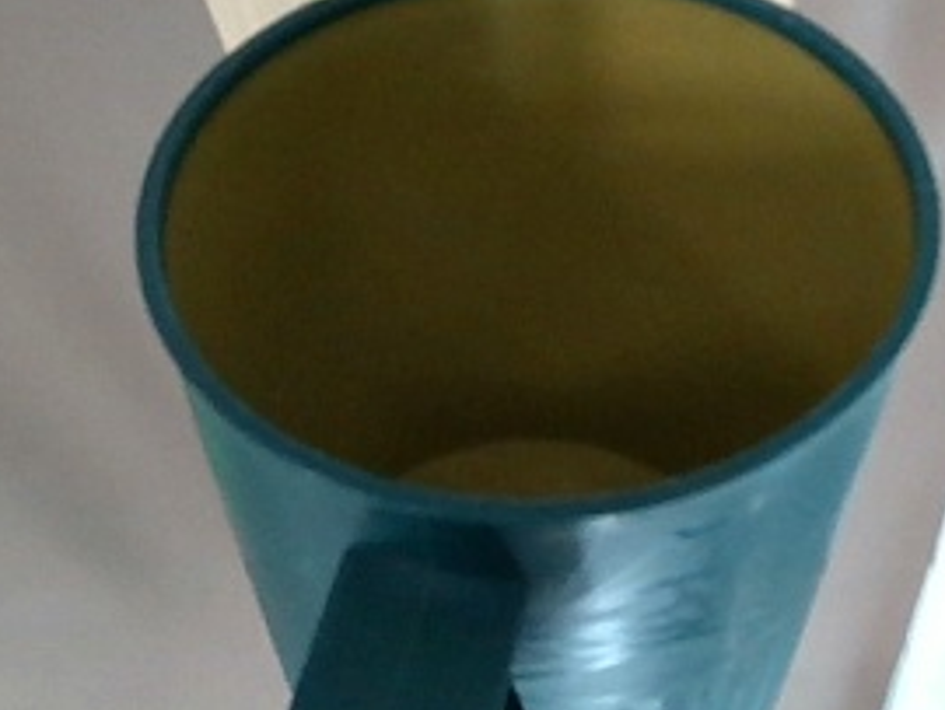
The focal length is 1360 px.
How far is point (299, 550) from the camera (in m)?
0.13
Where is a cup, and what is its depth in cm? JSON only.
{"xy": [551, 540], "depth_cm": 11.6}
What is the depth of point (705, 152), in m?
0.17
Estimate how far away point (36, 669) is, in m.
1.07
